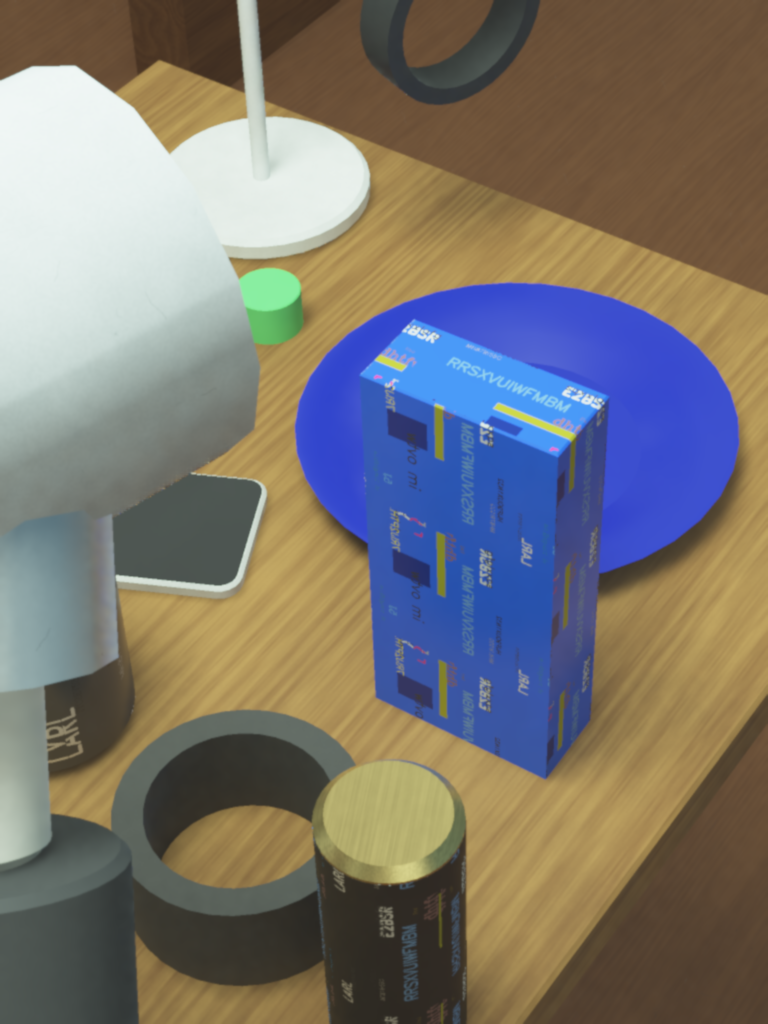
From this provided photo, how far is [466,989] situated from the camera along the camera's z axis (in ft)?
2.659

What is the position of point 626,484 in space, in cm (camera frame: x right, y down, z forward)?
(11.6, -1.3, 103.4)

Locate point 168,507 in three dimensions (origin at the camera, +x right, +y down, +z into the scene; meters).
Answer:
(-0.103, -0.002, 1.027)

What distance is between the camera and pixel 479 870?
0.883 m

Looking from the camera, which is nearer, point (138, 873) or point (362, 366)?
point (138, 873)

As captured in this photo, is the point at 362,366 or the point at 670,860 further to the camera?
the point at 670,860

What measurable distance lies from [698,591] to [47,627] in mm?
554

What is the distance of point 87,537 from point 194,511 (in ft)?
1.759

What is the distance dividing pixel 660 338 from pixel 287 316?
0.191 metres

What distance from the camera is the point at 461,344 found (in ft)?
2.709

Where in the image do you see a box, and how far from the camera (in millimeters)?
[483,542], 837 millimeters

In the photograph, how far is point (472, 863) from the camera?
0.885m

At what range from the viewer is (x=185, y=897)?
0.820m

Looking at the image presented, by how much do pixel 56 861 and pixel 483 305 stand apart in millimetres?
648

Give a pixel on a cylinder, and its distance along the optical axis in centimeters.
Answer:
(272, 305), 110.7 centimeters

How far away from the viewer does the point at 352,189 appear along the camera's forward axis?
1.192 m

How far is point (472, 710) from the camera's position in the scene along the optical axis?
91.2 cm

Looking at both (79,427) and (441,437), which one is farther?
(441,437)

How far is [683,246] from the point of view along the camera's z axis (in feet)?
8.475
